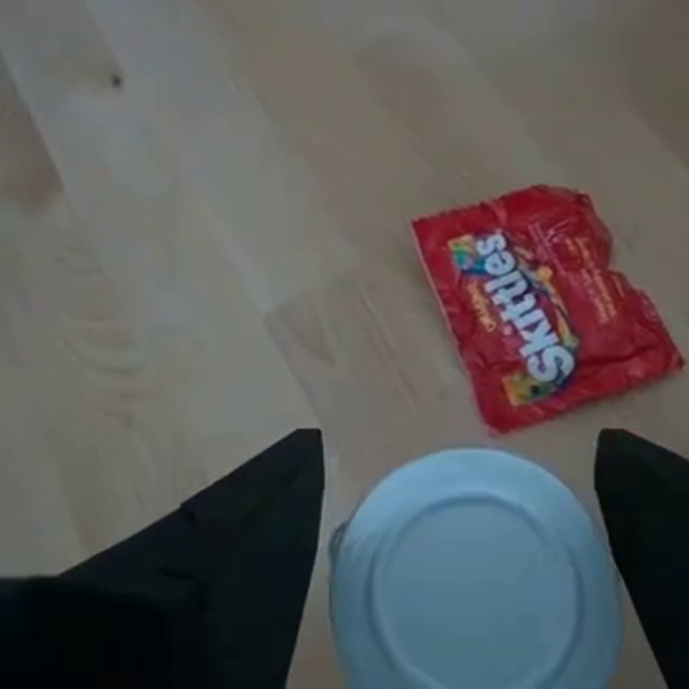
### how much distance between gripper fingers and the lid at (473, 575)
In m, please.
~0.025 m

